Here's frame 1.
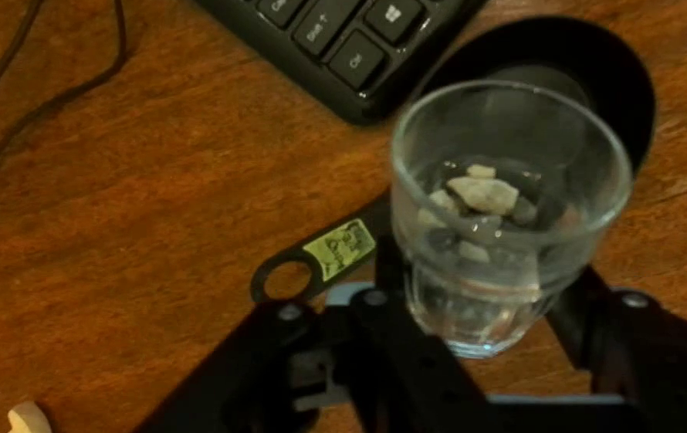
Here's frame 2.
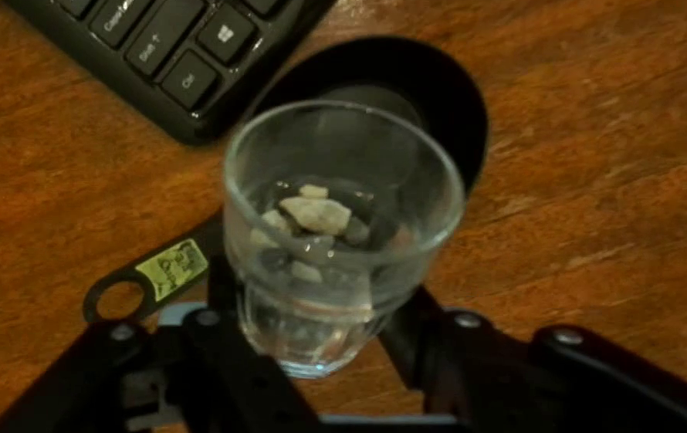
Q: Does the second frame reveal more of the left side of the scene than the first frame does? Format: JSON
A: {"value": "no"}
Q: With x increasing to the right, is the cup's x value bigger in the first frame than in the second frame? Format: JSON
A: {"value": "yes"}
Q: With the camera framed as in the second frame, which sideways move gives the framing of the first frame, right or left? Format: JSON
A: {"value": "left"}
